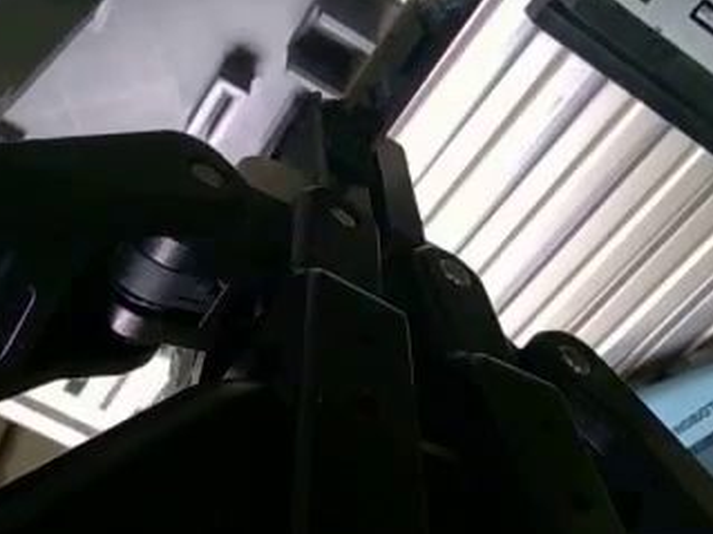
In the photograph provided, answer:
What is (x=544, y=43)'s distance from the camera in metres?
0.383

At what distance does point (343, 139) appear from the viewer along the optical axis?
0.147 meters

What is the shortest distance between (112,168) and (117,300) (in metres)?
0.015

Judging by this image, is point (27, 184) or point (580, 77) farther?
point (580, 77)

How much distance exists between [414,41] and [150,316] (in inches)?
2.87

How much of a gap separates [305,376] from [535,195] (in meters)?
0.354

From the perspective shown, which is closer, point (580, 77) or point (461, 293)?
point (461, 293)

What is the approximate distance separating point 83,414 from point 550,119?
0.983ft

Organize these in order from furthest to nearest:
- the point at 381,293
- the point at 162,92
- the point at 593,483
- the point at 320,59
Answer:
the point at 162,92, the point at 320,59, the point at 381,293, the point at 593,483

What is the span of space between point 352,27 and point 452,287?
0.233 metres

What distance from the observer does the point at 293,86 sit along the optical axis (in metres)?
0.385

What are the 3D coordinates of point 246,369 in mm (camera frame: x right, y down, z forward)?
(-12, 11, 97)

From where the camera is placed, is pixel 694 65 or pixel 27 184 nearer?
pixel 27 184

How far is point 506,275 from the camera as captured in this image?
17.58 inches

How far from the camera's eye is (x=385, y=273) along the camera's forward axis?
129 mm

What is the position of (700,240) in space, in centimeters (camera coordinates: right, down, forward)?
(16.8, -1.4, 43.9)

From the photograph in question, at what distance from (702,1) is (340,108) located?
0.339ft

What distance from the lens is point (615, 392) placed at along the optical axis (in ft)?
0.379

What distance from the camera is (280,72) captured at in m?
0.383

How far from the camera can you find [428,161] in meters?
0.413

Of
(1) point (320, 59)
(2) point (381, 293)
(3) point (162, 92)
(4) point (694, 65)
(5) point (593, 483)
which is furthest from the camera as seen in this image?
(3) point (162, 92)

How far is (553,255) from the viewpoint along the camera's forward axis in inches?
17.33

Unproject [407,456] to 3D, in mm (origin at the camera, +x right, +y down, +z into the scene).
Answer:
(4, 17, 80)
